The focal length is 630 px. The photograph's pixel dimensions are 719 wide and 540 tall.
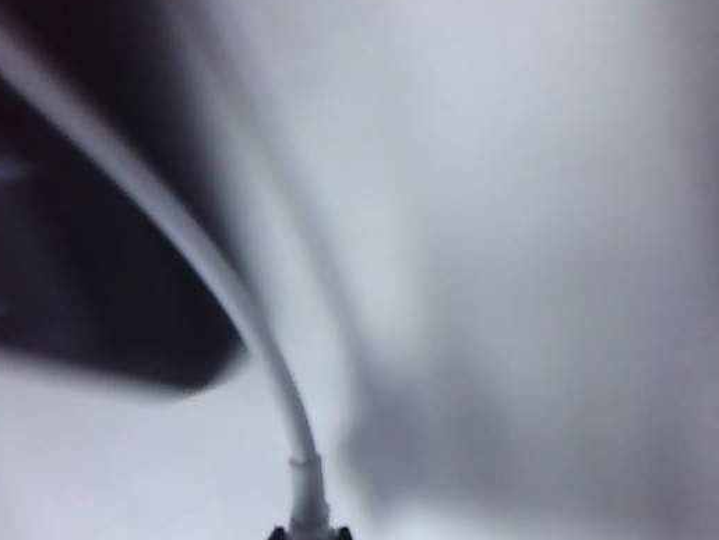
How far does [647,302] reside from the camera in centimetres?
8.1

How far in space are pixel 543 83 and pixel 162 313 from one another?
0.212 feet

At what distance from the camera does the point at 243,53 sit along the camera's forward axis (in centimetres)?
8.9

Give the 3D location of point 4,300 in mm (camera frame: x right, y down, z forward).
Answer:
(-54, 5, 97)

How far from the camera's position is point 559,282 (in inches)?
3.33

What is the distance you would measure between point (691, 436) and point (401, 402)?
43 mm

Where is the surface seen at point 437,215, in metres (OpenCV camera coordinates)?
(0.011, -0.008, 0.088)

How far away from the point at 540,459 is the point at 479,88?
57mm

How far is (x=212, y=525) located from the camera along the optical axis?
0.14m

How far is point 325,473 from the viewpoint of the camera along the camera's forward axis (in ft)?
0.39

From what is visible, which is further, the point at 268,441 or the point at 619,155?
the point at 268,441

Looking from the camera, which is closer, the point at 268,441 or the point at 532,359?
the point at 532,359

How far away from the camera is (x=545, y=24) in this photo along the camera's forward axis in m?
0.07

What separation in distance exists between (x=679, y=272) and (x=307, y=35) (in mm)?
56

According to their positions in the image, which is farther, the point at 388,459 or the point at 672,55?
the point at 388,459

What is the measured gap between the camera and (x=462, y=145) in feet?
0.27

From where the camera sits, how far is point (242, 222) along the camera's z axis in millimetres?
102
